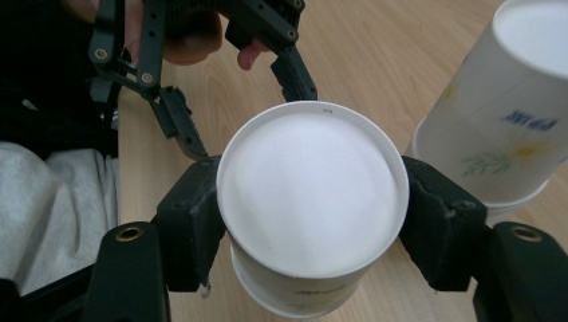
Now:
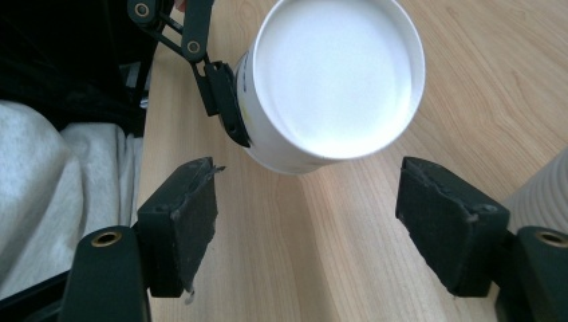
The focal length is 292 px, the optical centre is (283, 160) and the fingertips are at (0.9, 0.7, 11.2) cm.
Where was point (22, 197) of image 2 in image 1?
[27, 222]
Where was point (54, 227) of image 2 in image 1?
[55, 242]
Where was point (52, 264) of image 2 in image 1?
[59, 271]
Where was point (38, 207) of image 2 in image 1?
[39, 228]
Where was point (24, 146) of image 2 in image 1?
[23, 181]
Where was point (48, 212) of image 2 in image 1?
[48, 231]
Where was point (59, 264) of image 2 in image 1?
[64, 271]
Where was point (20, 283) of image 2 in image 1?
[35, 287]
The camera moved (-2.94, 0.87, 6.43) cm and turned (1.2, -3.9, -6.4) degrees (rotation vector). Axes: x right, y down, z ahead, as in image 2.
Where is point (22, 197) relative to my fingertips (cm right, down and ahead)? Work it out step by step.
Match in image 1: (27, 222)
Lens distortion: small
With the camera's turn undone = (27, 222) rotated by (-1.2, 3.9, 6.4) degrees = (54, 198)
Parallax in x = 54 - 22 = 32 px
Pixels from centre = 54 - 283 = -229 px
Depth = (focal length * move right - pixels from centre * move ahead) / parallax = (292 * (-2.94) - (-229) * 6.43) / 32 = (-858.48 - (-1472.47)) / 32 = 613.99 / 32 = 19.2 cm
Right of the camera: about -17.4 cm
Down from the camera: about 2.5 cm
Offset = (right, down, depth) - fingertips = (-17.4, 2.5, 19.2) - (0.9, 0.7, 11.2) = (-18.3, 1.8, 8.0) cm
If I closed now, would that point be between the fingertips? no
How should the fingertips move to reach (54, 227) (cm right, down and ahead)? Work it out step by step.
Match in image 1: (55, 242)
Lens distortion: small
With the camera's turn undone = (55, 242) rotated by (-1.2, 3.9, 6.4) degrees = (77, 221)
Parallax in x = 77 - 54 = 23 px
Pixels from centre = 77 - 283 = -206 px
Depth = (focal length * move right - pixels from centre * move ahead) / parallax = (292 * (-2.94) - (-206) * 6.43) / 23 = (-858.48 - (-1324.58)) / 23 = 466.1 / 23 = 20.3 cm
Right of the camera = (x - centre x) * depth / focal length = (54 - 283) * 20.3 / 292 = -15.9 cm
Down from the camera = (y - centre y) * depth / focal length = (227 - 160) * 20.3 / 292 = 4.7 cm
Offset = (right, down, depth) - fingertips = (-15.9, 4.7, 20.3) - (0.9, 0.7, 11.2) = (-16.8, 4.0, 9.1) cm
If I closed now, would that point be between the fingertips? no
